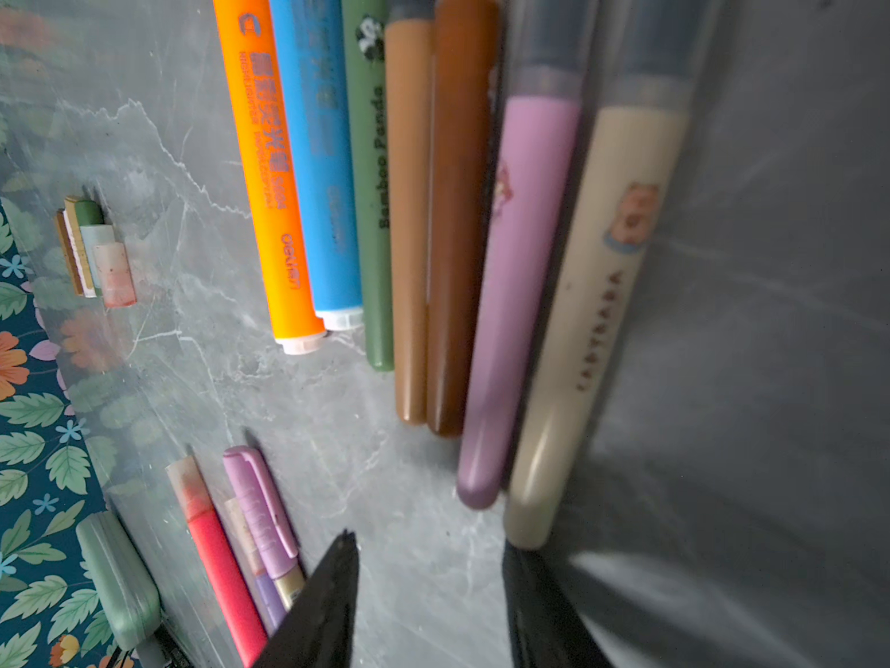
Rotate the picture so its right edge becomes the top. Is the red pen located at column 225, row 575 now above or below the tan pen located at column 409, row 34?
below
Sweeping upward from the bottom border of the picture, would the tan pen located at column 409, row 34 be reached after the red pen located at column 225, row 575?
yes
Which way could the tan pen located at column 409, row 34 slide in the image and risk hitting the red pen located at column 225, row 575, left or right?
left
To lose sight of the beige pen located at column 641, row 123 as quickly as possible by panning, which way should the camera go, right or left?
left
